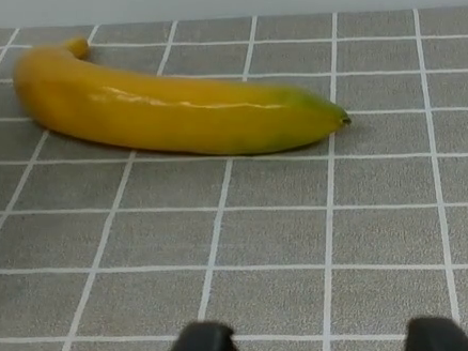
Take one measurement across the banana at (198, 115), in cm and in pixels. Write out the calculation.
True span ≈ 16.1 cm
Opposite edges: (14, 73), (314, 142)
Span in the image = √((314 - 14)² + (142 - 73)²) = 308 px
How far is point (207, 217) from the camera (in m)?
0.418
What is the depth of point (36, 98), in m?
0.483
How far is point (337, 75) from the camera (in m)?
0.526
